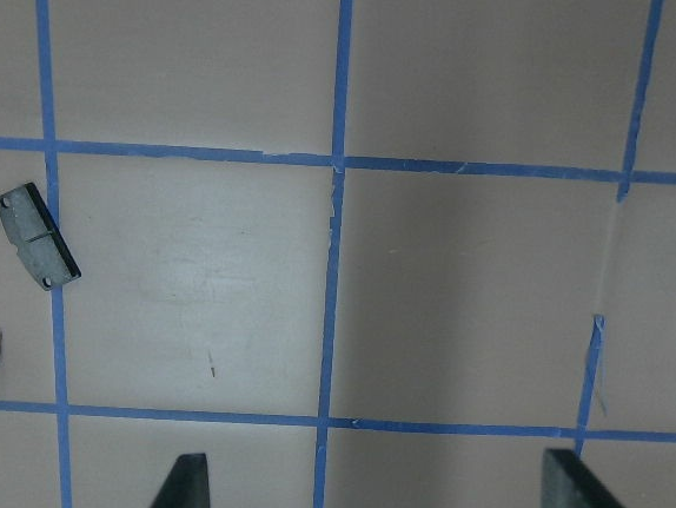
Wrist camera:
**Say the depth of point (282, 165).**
0.458 m.

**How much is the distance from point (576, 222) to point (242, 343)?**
0.310 m.

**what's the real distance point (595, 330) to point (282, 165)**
0.314 m.

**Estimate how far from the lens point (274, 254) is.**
0.473 m.

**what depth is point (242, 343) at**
0.489 m.

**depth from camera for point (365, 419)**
0.505 m.

